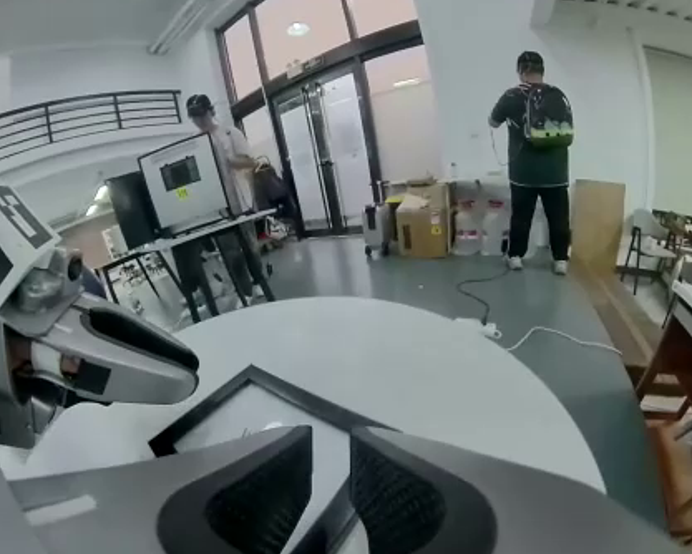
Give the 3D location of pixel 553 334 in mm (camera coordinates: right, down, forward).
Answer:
(1156, 288, 1156)

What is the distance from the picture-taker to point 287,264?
3.29m

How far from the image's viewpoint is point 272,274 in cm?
301.9

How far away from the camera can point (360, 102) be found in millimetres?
3215

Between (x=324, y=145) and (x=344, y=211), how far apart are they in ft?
3.59

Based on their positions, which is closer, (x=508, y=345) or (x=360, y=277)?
(x=508, y=345)

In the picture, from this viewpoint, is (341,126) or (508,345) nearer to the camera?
(508,345)

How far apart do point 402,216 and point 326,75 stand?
257.8 cm

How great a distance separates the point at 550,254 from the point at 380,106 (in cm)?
279.8

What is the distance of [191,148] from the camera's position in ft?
3.71

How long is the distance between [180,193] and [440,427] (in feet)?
4.97

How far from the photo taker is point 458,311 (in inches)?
61.35

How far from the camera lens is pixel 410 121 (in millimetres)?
3075

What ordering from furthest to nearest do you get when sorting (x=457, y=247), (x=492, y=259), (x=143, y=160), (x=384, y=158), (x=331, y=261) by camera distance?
(x=384, y=158)
(x=331, y=261)
(x=457, y=247)
(x=492, y=259)
(x=143, y=160)

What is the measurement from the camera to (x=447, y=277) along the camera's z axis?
6.803 ft

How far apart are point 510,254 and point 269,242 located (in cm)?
351.5

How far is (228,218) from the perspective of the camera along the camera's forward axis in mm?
1362

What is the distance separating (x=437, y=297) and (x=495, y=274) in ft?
2.15

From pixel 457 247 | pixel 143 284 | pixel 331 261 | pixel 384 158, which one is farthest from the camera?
pixel 143 284

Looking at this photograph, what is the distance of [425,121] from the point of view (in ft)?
9.81

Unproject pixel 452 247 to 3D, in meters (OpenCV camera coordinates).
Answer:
(1.156, -0.329, 2.652)

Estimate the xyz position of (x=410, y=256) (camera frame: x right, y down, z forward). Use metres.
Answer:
(0.702, -0.230, 2.704)

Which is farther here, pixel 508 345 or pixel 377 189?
pixel 377 189
